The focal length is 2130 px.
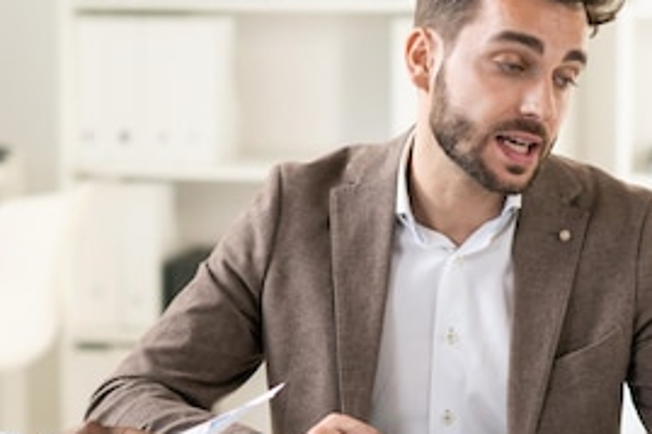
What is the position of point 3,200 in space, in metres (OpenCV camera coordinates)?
(-0.68, -0.04, 4.50)

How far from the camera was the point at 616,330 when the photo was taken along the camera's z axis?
237cm

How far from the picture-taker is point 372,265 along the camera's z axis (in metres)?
2.41

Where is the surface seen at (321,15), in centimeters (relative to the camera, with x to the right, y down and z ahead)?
(-1, -44, 464)

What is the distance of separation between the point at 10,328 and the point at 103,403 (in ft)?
6.07

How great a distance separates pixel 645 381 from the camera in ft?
7.84

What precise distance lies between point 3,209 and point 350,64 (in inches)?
35.4

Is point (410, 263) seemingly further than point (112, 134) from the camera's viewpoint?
No

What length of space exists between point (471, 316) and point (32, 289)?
188 centimetres

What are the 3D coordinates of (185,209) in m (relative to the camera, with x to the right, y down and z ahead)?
(-0.31, -0.02, 4.73)

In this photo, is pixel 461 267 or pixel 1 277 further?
pixel 1 277

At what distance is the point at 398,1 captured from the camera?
4.32m

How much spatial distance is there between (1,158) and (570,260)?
2301 mm

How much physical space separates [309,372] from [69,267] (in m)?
1.89

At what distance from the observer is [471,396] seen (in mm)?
2398

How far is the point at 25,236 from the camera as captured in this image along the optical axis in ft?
13.5

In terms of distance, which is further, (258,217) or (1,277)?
(1,277)

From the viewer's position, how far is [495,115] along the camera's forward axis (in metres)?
2.34

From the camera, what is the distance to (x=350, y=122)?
15.3 feet

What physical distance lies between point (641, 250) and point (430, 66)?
31 centimetres

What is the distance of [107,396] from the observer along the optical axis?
92.9 inches
